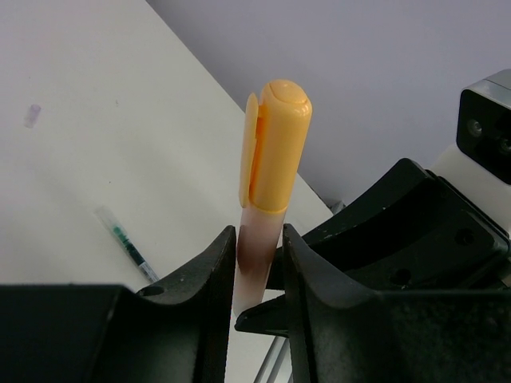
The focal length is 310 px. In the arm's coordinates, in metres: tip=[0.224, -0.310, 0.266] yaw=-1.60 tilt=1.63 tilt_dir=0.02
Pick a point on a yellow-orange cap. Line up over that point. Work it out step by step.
Yellow-orange cap: at (277, 123)
Spot straight below the gripper: (98, 359)
Gap right in the image ≈ -0.036 m, after correcting for the viewing angle (in raw pixels, the point is right of the landing spot)
Gap up in the image ≈ -0.011 m, after correcting for the viewing angle (in raw pixels, the point is above the landing spot)
Image right, in the arm's axes = (cos(yaw), sin(yaw)) = (cos(-1.60), sin(-1.60)) = (-0.029, -1.000)
Image up, in the arm's axes = (-sin(yaw), cos(yaw)) = (1.000, -0.029)
Move = gap right × image right + gap up × image up = -0.036 × (-0.029, -1.000) + (-0.011) × (1.000, -0.029) = (-0.010, 0.036) m
New position = tip + move = (0.224, -0.310) + (-0.010, 0.036) = (0.214, -0.274) m
Distance to move = √((-0.010)² + 0.036²) = 0.037 m
Lined up already (within 0.02 m)? 0.037 ≥ 0.02, so no
